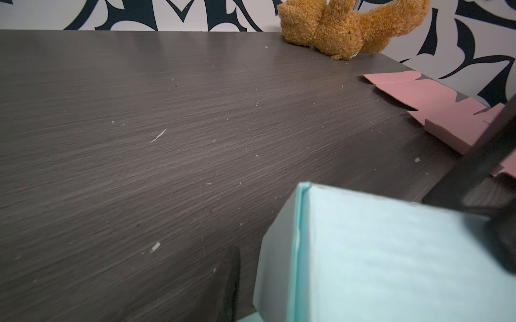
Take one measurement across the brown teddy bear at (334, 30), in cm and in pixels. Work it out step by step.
Real size ≈ 28.8 cm
Edge pixels: (282, 30), (412, 30)
Size in the image = 412 − 282 = 130 px
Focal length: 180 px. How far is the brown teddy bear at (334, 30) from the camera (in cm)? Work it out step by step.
Depth = focal length × real size ÷ size in the image = 180 × 28.8 ÷ 130 = 39.9 cm
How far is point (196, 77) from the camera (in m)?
0.301
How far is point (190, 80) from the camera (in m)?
0.291
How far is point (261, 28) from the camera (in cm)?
57.0
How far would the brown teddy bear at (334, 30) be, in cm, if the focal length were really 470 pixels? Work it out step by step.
Depth = focal length × real size ÷ size in the image = 470 × 28.8 ÷ 130 = 104.1 cm
